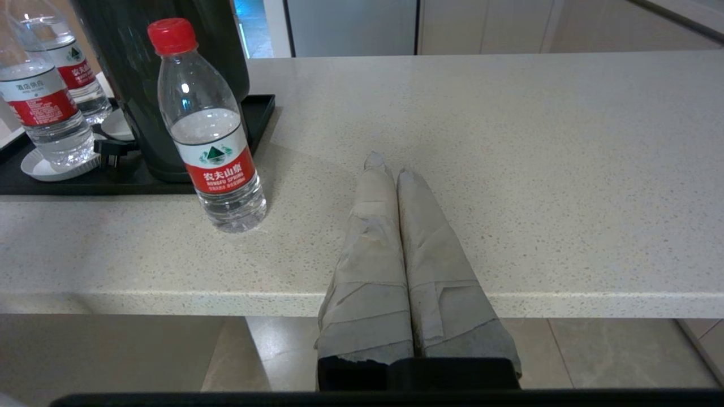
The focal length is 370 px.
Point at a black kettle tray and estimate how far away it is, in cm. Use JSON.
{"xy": [126, 180], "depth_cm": 46.3}
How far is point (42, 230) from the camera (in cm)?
40.3
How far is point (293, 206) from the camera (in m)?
0.414
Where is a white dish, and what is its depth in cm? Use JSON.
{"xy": [48, 173], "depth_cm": 46.0}
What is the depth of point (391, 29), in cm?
176.7
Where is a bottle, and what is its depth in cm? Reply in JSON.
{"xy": [197, 102], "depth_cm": 29.2}
